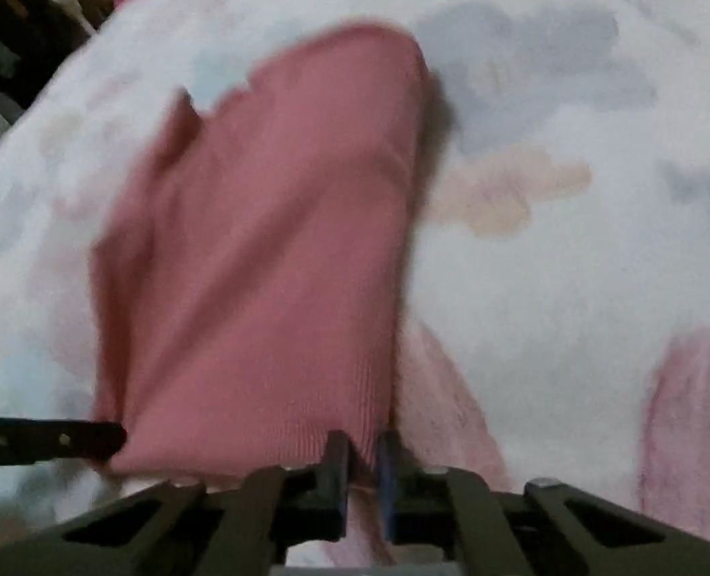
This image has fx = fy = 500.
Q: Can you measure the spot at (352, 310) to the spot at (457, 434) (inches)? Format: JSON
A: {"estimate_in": 2.4}
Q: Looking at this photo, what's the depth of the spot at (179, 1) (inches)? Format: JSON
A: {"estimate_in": 30.6}
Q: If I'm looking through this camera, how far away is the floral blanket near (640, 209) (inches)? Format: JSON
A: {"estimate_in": 6.7}
